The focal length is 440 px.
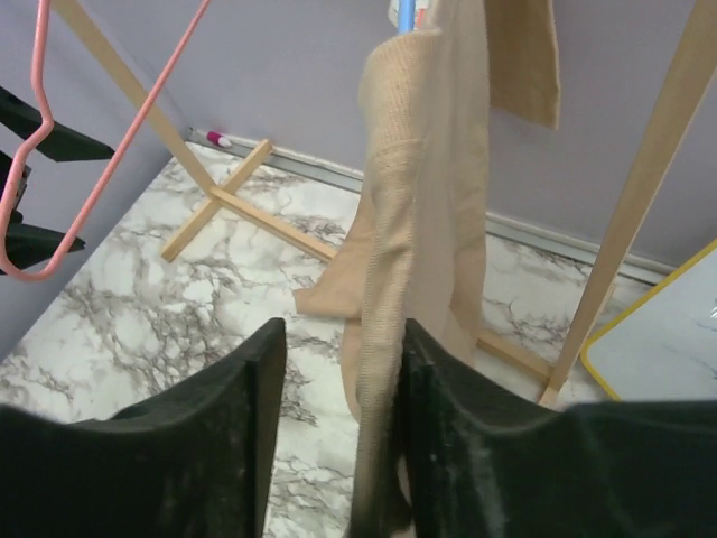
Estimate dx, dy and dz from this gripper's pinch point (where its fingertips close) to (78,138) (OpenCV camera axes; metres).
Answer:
(-0.240, -0.134, 0.232)

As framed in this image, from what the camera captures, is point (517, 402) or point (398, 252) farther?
point (398, 252)

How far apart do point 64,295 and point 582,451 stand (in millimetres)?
906

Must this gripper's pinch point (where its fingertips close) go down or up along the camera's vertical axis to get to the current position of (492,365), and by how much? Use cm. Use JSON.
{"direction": "down", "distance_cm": 9.3}

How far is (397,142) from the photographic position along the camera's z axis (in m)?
0.123

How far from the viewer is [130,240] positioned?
30.87 inches

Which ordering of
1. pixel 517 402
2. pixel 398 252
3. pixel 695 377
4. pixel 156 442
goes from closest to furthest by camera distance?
1. pixel 156 442
2. pixel 517 402
3. pixel 398 252
4. pixel 695 377

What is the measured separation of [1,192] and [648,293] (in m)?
0.609

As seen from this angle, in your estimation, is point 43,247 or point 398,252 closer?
point 398,252

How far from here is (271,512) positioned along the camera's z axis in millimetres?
504

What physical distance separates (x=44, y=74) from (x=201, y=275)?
39.3cm

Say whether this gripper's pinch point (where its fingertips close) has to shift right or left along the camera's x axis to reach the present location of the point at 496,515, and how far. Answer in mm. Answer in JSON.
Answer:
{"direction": "right", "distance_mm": 23}

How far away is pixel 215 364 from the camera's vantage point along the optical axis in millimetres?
101

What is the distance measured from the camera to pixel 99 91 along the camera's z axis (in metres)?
0.751

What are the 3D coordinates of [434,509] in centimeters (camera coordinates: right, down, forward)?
(1.3, 4.3, 8.0)

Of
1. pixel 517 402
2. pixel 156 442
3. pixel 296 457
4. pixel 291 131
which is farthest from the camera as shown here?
pixel 291 131

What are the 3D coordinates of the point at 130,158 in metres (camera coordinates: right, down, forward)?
(-0.440, -0.215, 0.836)

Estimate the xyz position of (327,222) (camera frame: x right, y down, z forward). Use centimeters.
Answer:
(-5.1, -7.5, 68.5)

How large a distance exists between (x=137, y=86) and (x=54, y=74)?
0.233m

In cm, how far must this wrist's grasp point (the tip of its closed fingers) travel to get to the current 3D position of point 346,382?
42.3

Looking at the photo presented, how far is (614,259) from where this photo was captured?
288 mm

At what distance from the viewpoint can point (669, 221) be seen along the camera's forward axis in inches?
18.55

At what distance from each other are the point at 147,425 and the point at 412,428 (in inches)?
2.42

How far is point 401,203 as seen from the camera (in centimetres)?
12.2

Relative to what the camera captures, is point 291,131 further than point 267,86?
Yes

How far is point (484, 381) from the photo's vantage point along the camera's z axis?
0.091m

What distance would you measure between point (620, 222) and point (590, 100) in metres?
0.200
